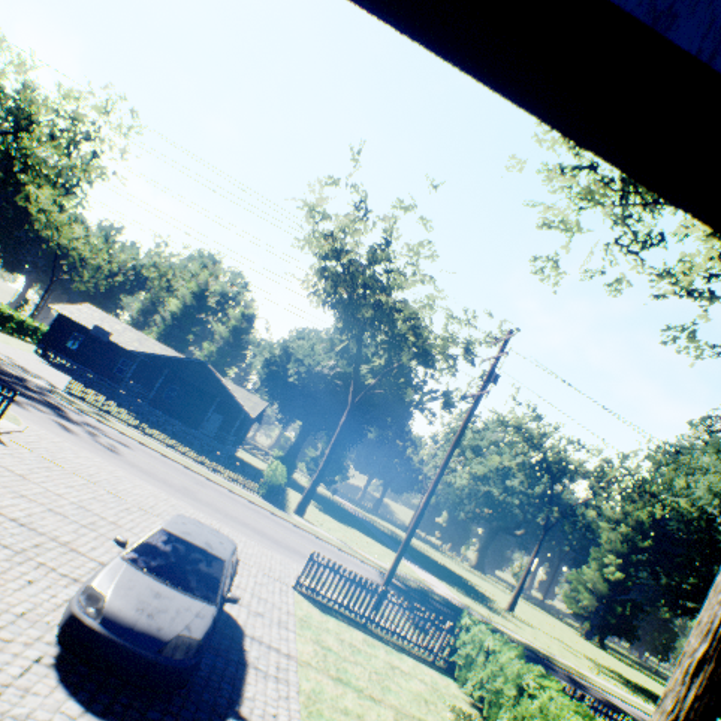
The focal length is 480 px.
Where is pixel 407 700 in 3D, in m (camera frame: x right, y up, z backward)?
(1.07, -7.82, -10.43)

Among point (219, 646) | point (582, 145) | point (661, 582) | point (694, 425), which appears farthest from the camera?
point (694, 425)

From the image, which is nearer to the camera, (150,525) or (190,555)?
(190,555)

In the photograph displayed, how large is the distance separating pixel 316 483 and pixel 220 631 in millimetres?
23426

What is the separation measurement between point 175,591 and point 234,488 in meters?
21.4

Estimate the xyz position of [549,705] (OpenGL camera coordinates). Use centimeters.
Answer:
(420, -771, -1019)

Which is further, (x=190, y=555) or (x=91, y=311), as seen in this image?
(x=91, y=311)

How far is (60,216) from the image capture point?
264 feet

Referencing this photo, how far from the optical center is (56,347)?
44706 millimetres

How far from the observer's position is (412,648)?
14631 millimetres

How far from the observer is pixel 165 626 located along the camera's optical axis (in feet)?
20.0

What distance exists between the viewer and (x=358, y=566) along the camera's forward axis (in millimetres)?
24547

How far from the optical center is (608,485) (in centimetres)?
4668

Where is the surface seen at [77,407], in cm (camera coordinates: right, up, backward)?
(-1553, -268, -2583)

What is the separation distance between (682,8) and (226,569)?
873 centimetres

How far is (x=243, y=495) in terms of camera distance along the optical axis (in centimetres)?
2635

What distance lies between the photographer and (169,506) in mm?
15822

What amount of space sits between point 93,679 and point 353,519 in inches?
1937

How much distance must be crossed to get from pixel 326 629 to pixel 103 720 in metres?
8.00

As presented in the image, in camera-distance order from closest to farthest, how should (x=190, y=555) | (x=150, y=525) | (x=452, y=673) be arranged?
(x=190, y=555)
(x=150, y=525)
(x=452, y=673)

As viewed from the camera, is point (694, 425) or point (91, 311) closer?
point (91, 311)

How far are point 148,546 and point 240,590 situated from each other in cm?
518

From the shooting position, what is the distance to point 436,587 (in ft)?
109
